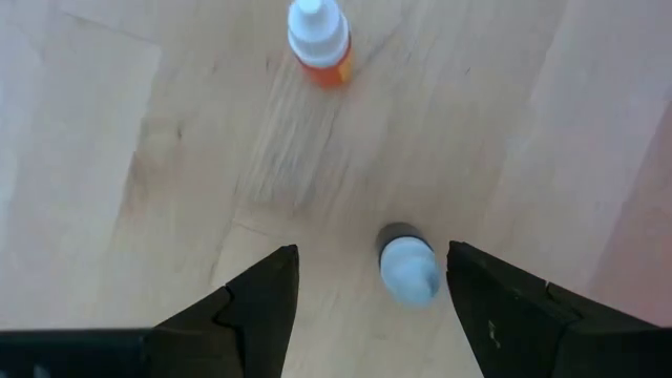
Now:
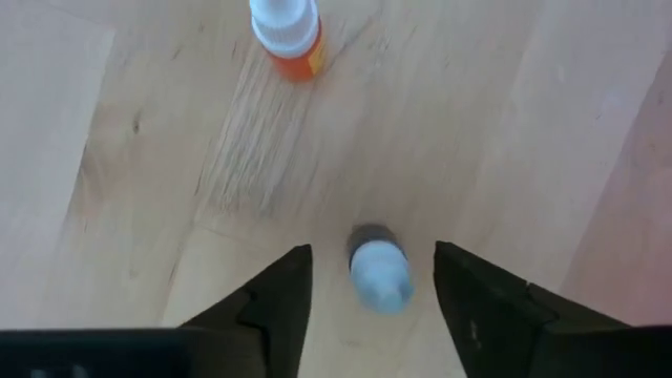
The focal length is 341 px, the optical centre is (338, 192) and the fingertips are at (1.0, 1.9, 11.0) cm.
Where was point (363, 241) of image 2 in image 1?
[392, 238]
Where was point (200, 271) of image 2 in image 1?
[237, 266]
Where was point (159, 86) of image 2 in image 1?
[199, 98]
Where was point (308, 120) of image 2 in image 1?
[338, 124]
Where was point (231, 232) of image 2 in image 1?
[266, 229]
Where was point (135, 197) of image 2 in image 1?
[179, 199]
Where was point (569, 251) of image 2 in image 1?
[595, 249]
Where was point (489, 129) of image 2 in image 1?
[511, 131]
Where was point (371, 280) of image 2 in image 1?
[400, 276]
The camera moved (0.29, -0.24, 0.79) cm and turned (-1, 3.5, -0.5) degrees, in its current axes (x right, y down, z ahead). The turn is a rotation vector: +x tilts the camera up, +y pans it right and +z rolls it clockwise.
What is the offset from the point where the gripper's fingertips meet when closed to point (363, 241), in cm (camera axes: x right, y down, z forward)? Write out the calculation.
Match in image 1: (392, 238)
Lens distortion: small
Without the rotation = (392, 238) rotated by (1, -3.5, 0.5) degrees = (370, 232)
Parallax in y = 232 - 241 = -9 px, too small to triangulate
Depth ~ 12.8 cm
Right of the camera = (x - centre x) * depth / focal length = (363 - 338) * 12.8 / 341 = 0.9 cm
Down from the camera = (y - centre y) * depth / focal length = (241 - 192) * 12.8 / 341 = 1.8 cm
Offset = (right, down, depth) - fingertips = (0.9, 1.8, 12.8) - (1.0, 1.9, 11.0) = (-0.1, -0.1, 1.8) cm
Would closing now pinch that exact spot? no
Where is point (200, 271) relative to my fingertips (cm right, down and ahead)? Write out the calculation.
Match in image 1: (237, 266)
Lens distortion: small
Without the rotation = (237, 266) rotated by (1, -3.5, 0.5) degrees = (214, 260)
Parallax in x = 214 - 200 = 14 px
Pixels from centre = 214 - 338 = -124 px
Depth = (focal length * move right - pixels from centre * move ahead) / parallax = (341 * 0.29 - (-124) * 0.79) / 14 = (98.89 - (-97.96)) / 14 = 196.85 / 14 = 14.1 cm
Right of the camera = (x - centre x) * depth / focal length = (200 - 338) * 14.1 / 341 = -5.7 cm
Down from the camera = (y - centre y) * depth / focal length = (271 - 192) * 14.1 / 341 = 3.3 cm
Offset = (right, down, depth) - fingertips = (-5.7, 3.3, 14.1) - (1.0, 1.9, 11.0) = (-6.7, 1.4, 3.1) cm
Would closing now pinch that exact spot? no
